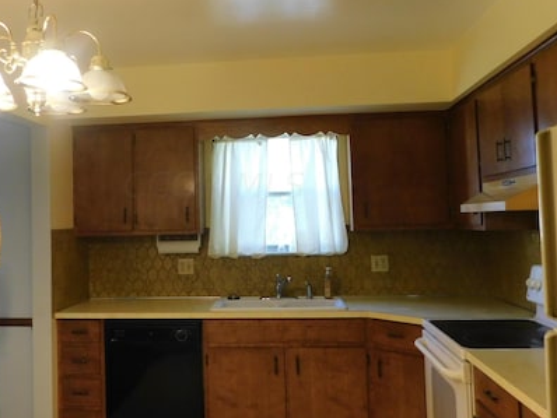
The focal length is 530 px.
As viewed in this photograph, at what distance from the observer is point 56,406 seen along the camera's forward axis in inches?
136

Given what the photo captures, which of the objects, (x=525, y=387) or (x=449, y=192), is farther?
(x=449, y=192)

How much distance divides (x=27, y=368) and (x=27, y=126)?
163cm

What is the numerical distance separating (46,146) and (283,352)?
205 cm

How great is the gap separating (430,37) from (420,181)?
0.98 meters

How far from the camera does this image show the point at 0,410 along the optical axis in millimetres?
3476

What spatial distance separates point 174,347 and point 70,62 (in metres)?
2.39

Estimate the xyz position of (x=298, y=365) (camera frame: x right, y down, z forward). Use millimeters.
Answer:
(117, 987, 3453)

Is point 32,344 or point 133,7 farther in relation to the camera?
point 32,344

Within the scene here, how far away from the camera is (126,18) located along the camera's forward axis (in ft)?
8.36

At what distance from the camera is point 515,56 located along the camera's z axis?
2.52 metres

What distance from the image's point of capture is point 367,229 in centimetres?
374

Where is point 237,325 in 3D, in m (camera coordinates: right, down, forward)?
(-0.27, 0.74, 3.45)

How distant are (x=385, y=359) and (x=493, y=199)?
1286 millimetres

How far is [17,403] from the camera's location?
3.48 metres

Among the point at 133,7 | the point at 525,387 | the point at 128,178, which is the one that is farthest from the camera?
the point at 128,178

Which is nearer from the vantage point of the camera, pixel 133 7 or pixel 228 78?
pixel 133 7

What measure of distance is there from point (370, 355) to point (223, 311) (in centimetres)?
95

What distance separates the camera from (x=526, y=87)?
251 cm

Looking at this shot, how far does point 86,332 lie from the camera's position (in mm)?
3456

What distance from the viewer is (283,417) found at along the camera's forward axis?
136 inches

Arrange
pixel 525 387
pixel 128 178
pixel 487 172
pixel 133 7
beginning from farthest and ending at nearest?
1. pixel 128 178
2. pixel 487 172
3. pixel 133 7
4. pixel 525 387

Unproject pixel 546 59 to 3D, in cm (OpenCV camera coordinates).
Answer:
(110, -62, 232)
